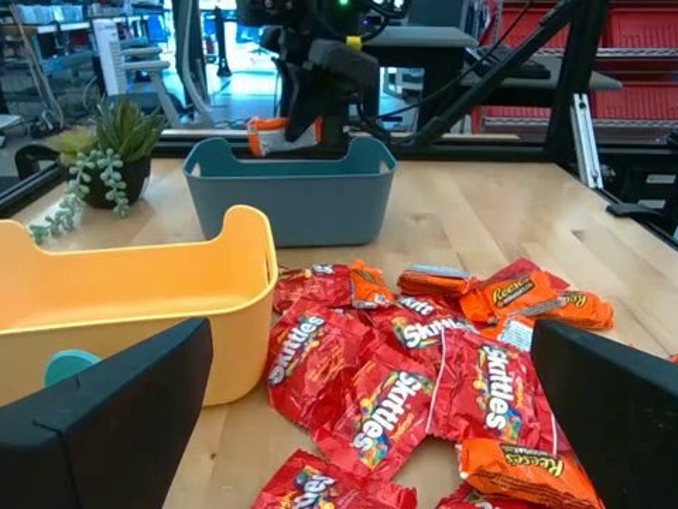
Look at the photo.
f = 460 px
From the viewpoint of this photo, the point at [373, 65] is 39.0 cm away.
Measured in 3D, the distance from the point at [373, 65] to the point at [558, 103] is 44.4 cm.
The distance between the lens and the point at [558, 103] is 70.2 cm.
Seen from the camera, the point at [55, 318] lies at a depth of 34.2 cm.
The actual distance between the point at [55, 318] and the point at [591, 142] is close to 70.2 cm.
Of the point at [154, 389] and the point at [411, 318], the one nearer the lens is the point at [154, 389].
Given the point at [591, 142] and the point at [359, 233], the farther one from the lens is the point at [591, 142].
